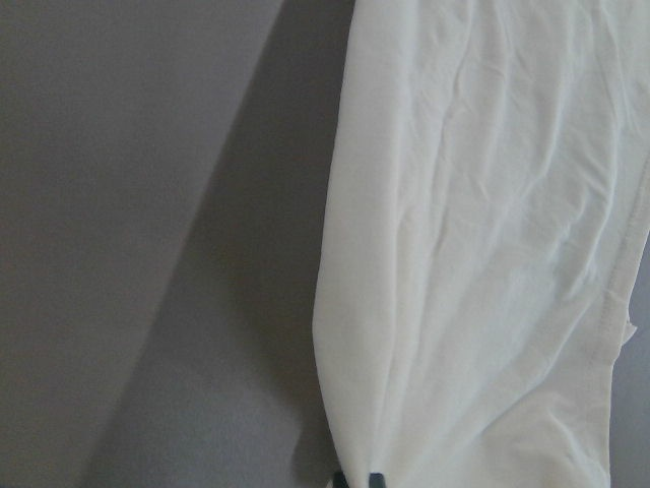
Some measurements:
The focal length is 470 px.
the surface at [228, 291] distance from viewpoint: 19.9 cm
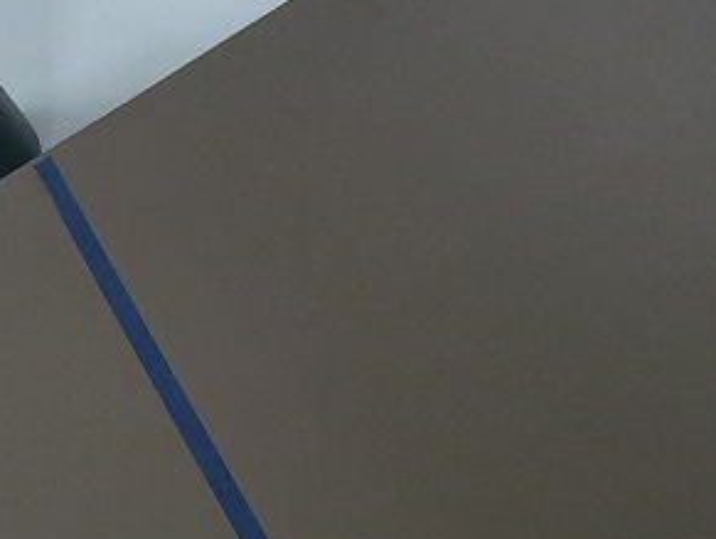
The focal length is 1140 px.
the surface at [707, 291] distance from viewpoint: 44.9 cm
